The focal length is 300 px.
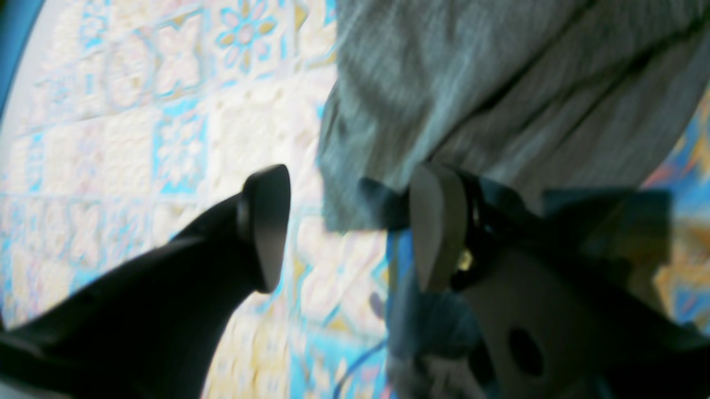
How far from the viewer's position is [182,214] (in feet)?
0.941

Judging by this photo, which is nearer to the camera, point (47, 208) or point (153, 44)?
point (153, 44)

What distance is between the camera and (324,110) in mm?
217

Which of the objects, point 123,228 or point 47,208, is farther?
point 47,208

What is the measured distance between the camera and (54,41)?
1.438 feet

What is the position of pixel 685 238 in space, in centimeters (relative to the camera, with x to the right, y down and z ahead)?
(14.3, 1.6, 13.0)

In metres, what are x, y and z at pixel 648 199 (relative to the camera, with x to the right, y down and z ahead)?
(0.132, -0.001, 0.136)

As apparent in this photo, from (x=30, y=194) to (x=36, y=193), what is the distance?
0.084 feet

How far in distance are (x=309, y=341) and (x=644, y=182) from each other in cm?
21.6

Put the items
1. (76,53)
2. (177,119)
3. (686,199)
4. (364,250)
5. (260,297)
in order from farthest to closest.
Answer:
1. (76,53)
2. (177,119)
3. (260,297)
4. (364,250)
5. (686,199)

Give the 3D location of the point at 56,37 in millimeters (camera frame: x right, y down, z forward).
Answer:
(-452, -244, 436)

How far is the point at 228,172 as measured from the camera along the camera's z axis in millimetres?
261

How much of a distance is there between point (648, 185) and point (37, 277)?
69.3 centimetres

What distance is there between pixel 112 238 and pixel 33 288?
0.842 feet

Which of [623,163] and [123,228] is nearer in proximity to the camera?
[623,163]

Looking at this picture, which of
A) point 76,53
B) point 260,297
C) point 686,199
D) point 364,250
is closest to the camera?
point 686,199

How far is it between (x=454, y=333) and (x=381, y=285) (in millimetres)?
52

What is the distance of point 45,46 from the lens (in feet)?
1.496

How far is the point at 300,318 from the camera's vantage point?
0.221 m

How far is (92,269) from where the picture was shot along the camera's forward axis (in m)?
0.355

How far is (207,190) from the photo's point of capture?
271mm

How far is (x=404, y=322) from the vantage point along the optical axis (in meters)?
0.177

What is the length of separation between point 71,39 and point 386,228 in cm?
53.0
